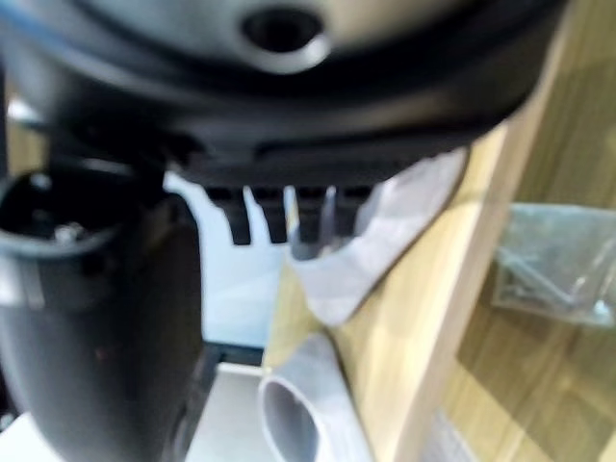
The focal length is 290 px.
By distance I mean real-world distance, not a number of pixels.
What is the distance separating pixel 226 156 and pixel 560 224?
303mm

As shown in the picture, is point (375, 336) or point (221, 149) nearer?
point (221, 149)

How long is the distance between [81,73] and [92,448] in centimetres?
9.0

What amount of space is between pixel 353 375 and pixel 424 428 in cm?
7.1

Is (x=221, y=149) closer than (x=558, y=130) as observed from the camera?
Yes

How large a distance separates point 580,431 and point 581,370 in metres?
0.05

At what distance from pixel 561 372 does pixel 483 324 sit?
0.09 m

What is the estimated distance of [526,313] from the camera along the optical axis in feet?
0.91

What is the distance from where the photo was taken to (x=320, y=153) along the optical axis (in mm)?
62

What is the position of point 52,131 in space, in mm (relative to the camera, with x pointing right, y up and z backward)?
(-51, 21, -57)

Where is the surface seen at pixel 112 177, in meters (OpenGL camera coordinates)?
(-0.043, 0.013, -0.062)

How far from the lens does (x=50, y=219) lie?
6.3cm

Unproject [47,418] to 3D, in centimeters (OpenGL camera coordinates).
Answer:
(-6.4, -4.4, -6.9)

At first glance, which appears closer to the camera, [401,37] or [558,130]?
[401,37]

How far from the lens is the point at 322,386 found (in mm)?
225

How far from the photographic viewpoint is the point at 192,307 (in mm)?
87

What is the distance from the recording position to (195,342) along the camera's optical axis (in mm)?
92

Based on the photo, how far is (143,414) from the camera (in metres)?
0.08

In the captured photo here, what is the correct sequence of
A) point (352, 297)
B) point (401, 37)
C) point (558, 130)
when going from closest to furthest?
1. point (401, 37)
2. point (352, 297)
3. point (558, 130)

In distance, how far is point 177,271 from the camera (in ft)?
0.26

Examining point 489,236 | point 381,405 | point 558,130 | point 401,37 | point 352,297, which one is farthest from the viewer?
point 558,130

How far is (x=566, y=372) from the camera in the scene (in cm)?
23.5

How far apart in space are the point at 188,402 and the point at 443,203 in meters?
0.14
